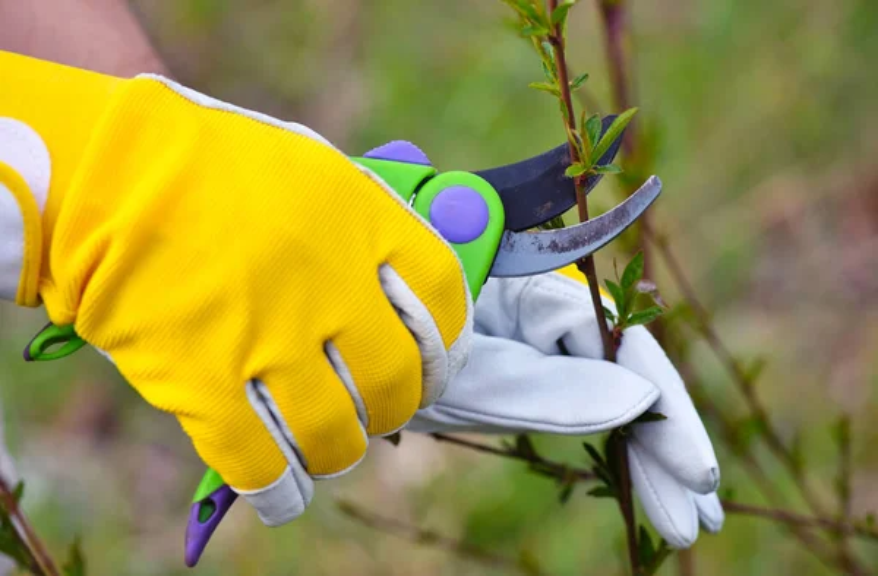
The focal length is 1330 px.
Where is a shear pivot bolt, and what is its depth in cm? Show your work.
Position in the image: (460, 214)
Edge pixels: (438, 195), (480, 234)
Size in pixels = √((480 − 438)² + (234 − 195)²) = 57 px
Physical size ≈ 1.9 cm
Depth = focal length × physical size / size in pixels = 1330 × 1.9 / 57 = 44.3 cm
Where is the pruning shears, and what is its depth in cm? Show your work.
Position in the image: (471, 234)
Edge pixels: (28, 357), (621, 138)
Size in pixels = √((621 − 28)² + (357 − 138)²) = 632 px
Physical size ≈ 20.6 cm
Depth = focal length × physical size / size in pixels = 1330 × 20.6 / 632 = 43.4 cm
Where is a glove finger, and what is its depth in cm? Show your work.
Position in the image: (536, 393)
Edge pixels: (416, 414), (656, 391)
Size in pixels = √((656 − 416)² + (414 − 391)²) = 241 px
Physical size ≈ 8.1 cm
Depth = focal length × physical size / size in pixels = 1330 × 8.1 / 241 = 44.7 cm
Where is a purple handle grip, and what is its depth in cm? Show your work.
Position in the image: (208, 527)
Edge pixels: (186, 565), (227, 486)
Size in pixels = √((227 − 186)² + (565 − 486)²) = 89 px
Physical size ≈ 2.9 cm
Depth = focal length × physical size / size in pixels = 1330 × 2.9 / 89 = 43.3 cm
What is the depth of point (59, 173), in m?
0.416
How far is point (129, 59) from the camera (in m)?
0.554
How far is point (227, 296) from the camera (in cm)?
40.9
